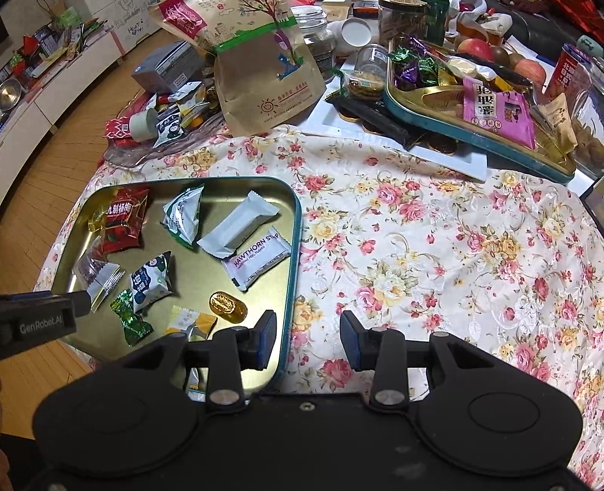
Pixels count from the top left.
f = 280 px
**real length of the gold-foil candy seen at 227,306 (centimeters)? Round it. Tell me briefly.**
Roughly 4 centimeters at its longest.

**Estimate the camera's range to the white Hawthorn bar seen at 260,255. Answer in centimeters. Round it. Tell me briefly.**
About 27 centimeters.

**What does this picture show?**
A black robotic gripper hovers over a table with a floral cloth, where wrapped snacks lie on a gold tray and more packages, jars and a paper bag are crowded at the back.

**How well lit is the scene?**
Brightly and fairly evenly lit

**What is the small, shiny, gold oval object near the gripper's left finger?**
It looks like a piece of candy in a gold wrapper.

